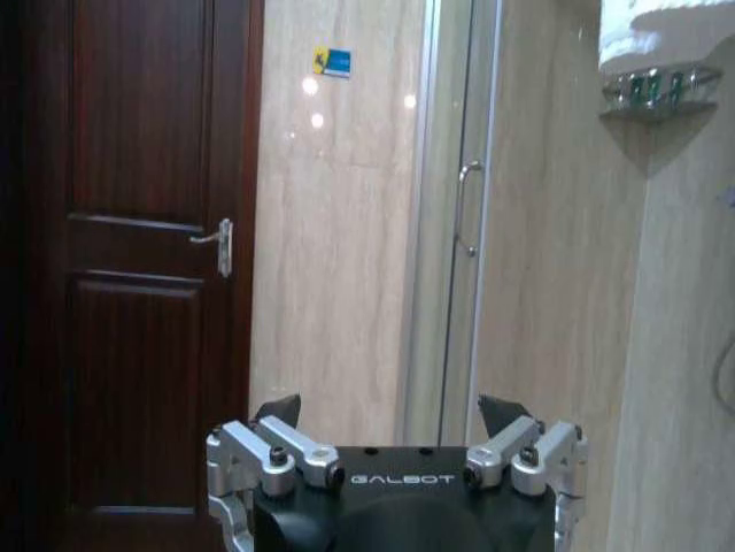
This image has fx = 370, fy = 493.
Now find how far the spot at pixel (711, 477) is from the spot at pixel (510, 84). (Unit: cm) 106.5cm
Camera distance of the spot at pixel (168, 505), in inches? 52.4in
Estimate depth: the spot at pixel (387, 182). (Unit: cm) 124.9cm
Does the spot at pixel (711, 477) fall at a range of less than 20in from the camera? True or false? False
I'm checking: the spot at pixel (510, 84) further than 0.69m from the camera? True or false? True
